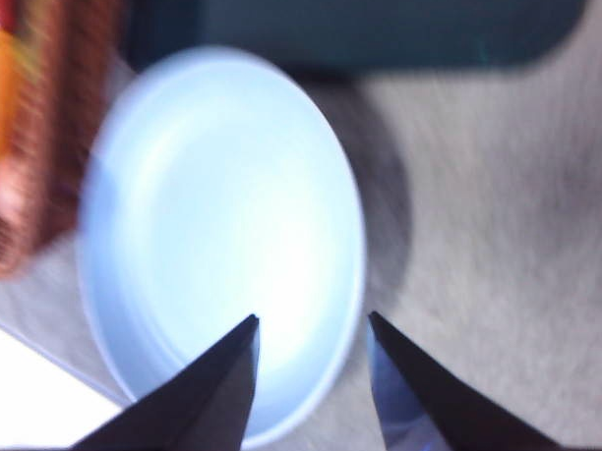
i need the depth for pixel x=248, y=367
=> ~10.3cm
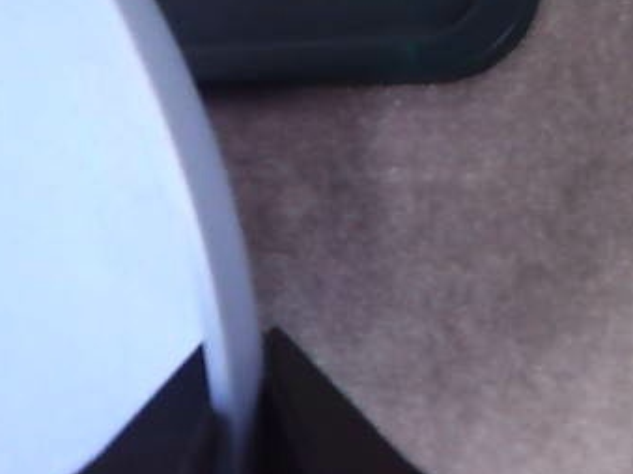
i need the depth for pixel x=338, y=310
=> ~23.2cm
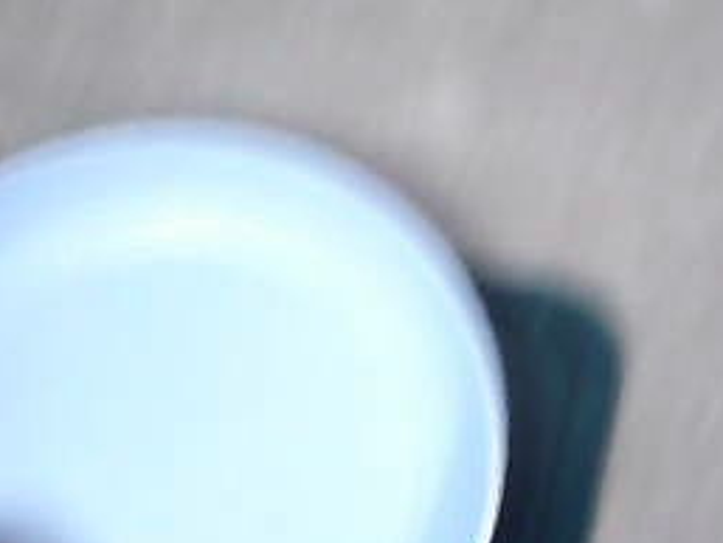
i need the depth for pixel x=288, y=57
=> ~44.8cm
